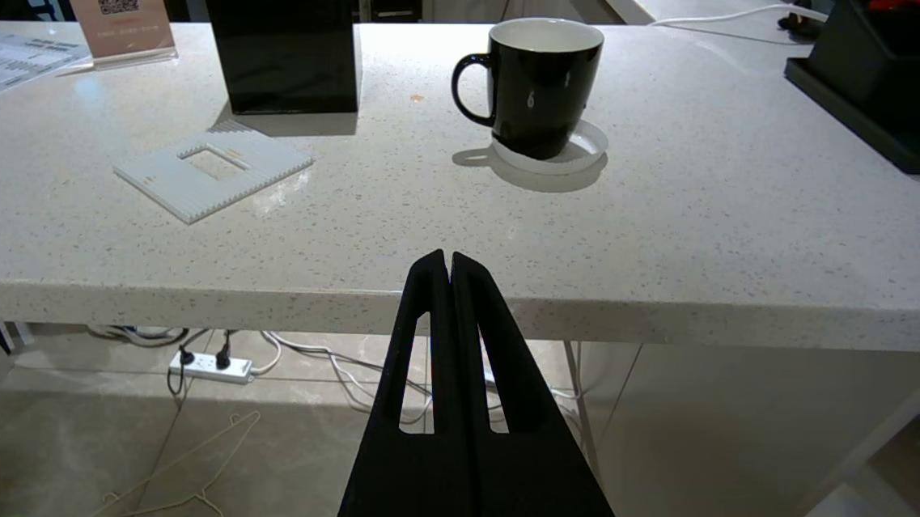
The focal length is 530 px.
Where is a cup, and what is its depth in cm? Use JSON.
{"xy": [540, 59], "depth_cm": 40.4}
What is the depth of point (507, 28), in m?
0.451
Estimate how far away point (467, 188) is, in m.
0.443
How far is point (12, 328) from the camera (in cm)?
148.3
